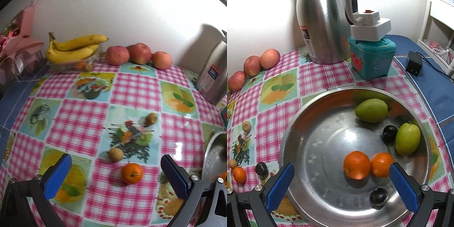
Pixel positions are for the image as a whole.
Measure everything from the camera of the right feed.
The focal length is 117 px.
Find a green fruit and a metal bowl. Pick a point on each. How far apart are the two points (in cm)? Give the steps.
Green fruit: at (371, 110), depth ≈ 17.8 cm
Metal bowl: at (307, 199), depth ≈ 15.6 cm
Offset across the image ≈ 17.2 cm
Depth offset = 17.8 - 15.6 = 2.2 cm
Distance = sqrt(offset across the image^2 + depth offset^2) = sqrt(17.2^2 + 2.2^2) = 17.3 cm
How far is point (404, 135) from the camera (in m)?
0.153
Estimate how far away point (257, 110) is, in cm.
24.7
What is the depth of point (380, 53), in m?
0.172
